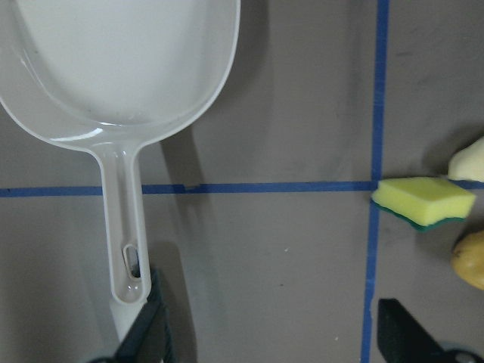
Operator: How much more must the gripper move forward for its fingers to be level with the handle located at column 118, row 160?
Robot: 12.8 cm
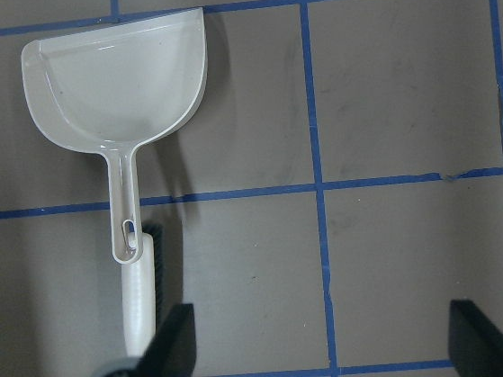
Operator: How much more must the gripper move forward for its fingers to be level with the handle located at column 122, row 181?
Robot: 30.9 cm
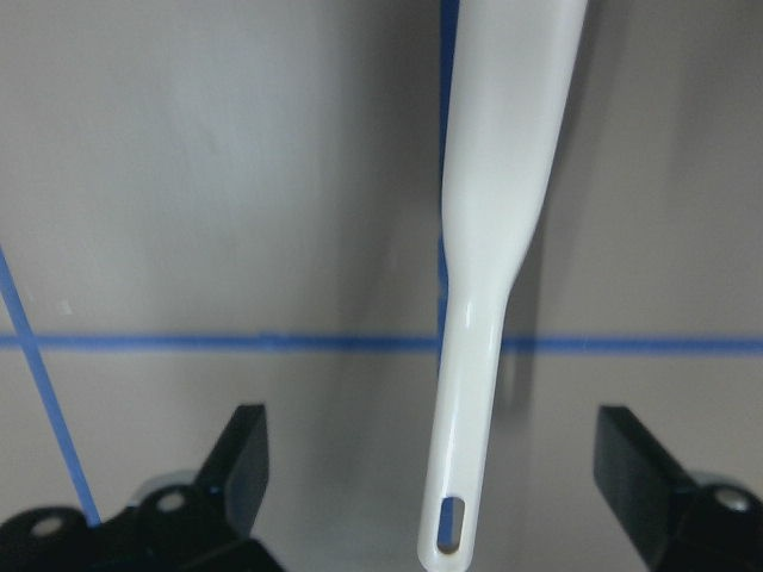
Operator: How much more must the gripper move forward for its fingers to be level with the white brush?
Robot: 4.1 cm
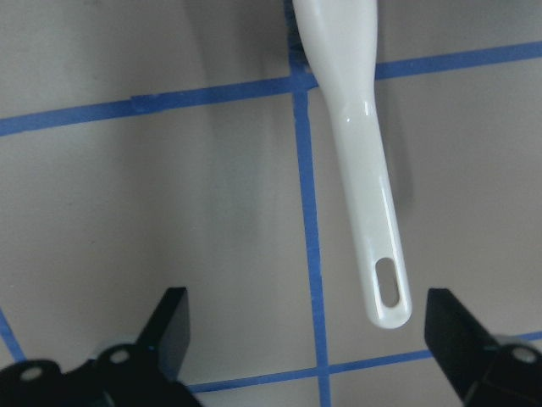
Operator: How much more must the gripper move forward for its fingers to be level with the white brush?
Robot: 4.3 cm
